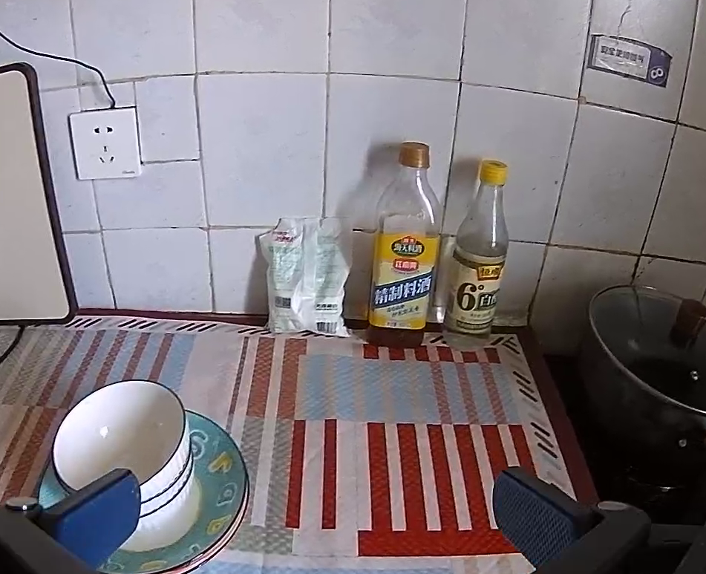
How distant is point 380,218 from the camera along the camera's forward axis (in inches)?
26.05

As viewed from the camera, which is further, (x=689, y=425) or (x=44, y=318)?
(x=44, y=318)

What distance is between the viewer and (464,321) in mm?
701

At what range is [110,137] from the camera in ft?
2.04

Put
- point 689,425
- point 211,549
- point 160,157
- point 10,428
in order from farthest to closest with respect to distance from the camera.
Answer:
point 160,157
point 10,428
point 689,425
point 211,549

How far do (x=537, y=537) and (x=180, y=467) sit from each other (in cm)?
35.7

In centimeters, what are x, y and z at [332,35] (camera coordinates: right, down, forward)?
(-1.9, -28.4, 57.7)

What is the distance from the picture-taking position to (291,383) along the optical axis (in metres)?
0.65

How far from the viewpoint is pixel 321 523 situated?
1.596ft

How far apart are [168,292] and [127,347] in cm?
10.4

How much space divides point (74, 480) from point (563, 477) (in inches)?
19.23

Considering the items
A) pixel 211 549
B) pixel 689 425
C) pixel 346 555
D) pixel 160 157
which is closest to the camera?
pixel 211 549

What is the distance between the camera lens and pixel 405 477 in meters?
0.54

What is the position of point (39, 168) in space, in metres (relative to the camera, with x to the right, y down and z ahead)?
(-0.391, -0.160, 0.610)

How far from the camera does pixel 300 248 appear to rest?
0.70 meters

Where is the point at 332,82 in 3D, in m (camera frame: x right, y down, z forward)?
(-0.021, -0.236, 0.607)

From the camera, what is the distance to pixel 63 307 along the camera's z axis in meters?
0.70

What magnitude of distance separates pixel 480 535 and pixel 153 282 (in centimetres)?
53.9

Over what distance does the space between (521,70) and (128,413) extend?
0.56m

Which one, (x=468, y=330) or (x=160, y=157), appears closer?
(x=160, y=157)

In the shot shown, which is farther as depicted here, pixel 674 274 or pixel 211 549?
pixel 674 274

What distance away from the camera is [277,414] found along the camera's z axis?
60.4 cm

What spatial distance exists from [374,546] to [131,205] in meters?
0.51
